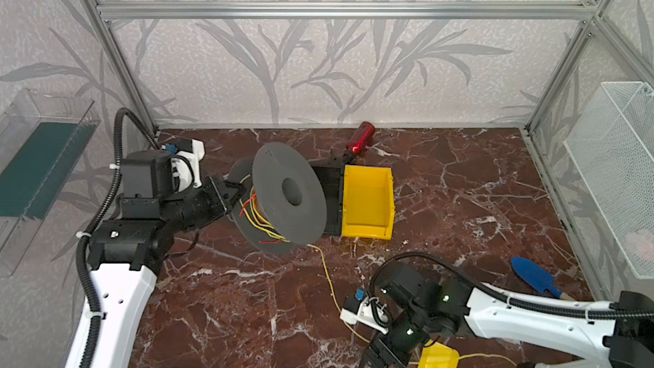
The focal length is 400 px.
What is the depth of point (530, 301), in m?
0.527
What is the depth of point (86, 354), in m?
0.409
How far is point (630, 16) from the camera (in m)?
0.893
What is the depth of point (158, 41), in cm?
105.0
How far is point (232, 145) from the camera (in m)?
1.198
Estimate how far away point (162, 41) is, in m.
1.050
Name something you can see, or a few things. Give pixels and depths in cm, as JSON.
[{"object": "red handled screwdriver", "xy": [364, 134], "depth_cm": 116.7}, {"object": "blue wooden handled tool", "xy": [538, 278], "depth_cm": 92.4}, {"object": "pink item in basket", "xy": [642, 241], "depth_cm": 74.4}]
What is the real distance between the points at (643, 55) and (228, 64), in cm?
98.6
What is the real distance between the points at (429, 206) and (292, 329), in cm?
46.5
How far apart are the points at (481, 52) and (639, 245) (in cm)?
59.0
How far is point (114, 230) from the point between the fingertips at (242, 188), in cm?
26.3
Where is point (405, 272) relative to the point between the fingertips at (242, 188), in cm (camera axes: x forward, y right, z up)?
-6.8, 28.1, -13.3
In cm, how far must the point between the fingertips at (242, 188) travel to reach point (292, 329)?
34.5
